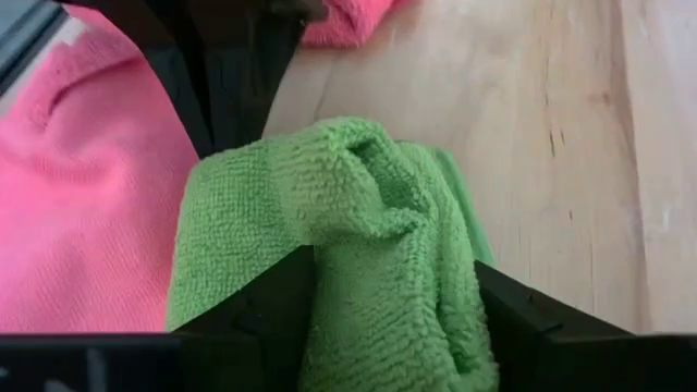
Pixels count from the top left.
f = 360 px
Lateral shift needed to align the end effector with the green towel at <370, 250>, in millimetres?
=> 4 millimeters left.
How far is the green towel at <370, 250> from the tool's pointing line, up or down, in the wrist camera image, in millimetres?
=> 12 millimeters up.
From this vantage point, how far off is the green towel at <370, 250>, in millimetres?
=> Roughly 89 millimeters.
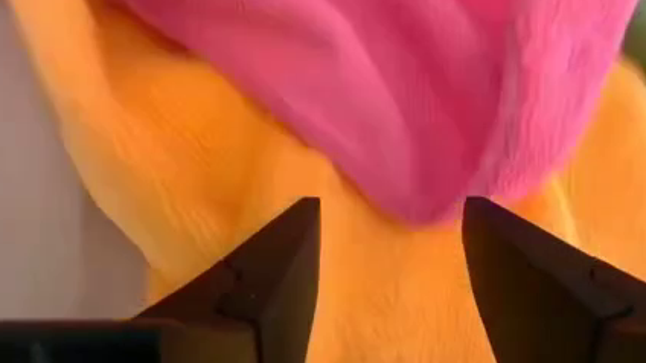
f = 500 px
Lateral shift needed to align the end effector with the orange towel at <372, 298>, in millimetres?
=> 5 millimeters left.
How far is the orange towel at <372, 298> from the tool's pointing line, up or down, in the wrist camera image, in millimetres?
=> 28 millimeters down.
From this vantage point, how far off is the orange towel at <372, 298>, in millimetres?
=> Roughly 126 millimeters.
